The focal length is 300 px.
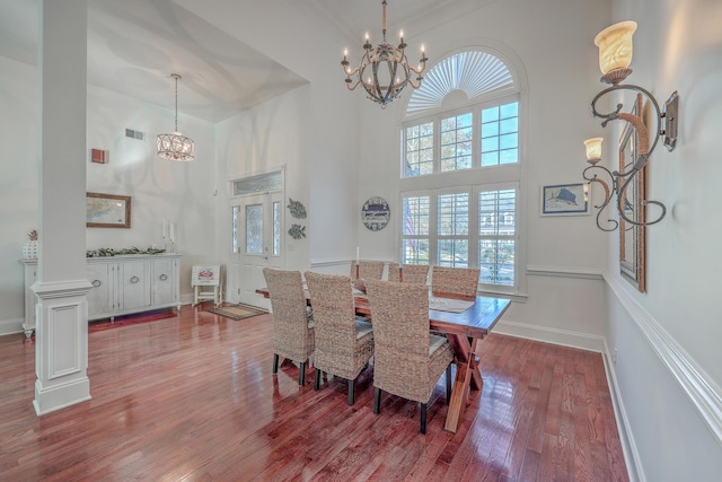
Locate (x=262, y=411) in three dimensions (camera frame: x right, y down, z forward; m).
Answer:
(-0.73, 1.27, 2.21)

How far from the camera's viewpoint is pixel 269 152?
16.6 ft

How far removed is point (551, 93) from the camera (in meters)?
3.63

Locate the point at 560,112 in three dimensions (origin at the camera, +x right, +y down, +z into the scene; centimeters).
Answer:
(240, -155, 357)

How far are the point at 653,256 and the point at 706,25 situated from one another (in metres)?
1.00

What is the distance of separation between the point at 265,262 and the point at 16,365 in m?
2.94

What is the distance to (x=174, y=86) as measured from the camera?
4609 millimetres

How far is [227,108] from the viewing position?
5.38 meters

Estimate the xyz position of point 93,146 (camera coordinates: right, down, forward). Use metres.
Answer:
(-4.12, -1.46, 4.56)

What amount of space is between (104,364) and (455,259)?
4245mm

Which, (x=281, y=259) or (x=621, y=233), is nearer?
(x=621, y=233)

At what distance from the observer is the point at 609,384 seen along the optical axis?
2582 millimetres

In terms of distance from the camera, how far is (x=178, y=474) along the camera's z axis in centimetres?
162

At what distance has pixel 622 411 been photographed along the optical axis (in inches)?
79.7

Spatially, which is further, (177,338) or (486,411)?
(177,338)

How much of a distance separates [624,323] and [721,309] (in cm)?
167

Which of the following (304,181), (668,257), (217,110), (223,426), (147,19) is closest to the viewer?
(668,257)

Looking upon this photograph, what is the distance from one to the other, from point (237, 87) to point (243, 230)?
2412 mm

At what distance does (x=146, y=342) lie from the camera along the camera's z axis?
11.6 ft

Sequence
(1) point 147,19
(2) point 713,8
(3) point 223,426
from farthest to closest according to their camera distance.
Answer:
(1) point 147,19 > (3) point 223,426 > (2) point 713,8

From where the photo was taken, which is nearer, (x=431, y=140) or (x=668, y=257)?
(x=668, y=257)

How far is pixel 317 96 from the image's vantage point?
454 centimetres

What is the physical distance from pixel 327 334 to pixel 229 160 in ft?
15.4
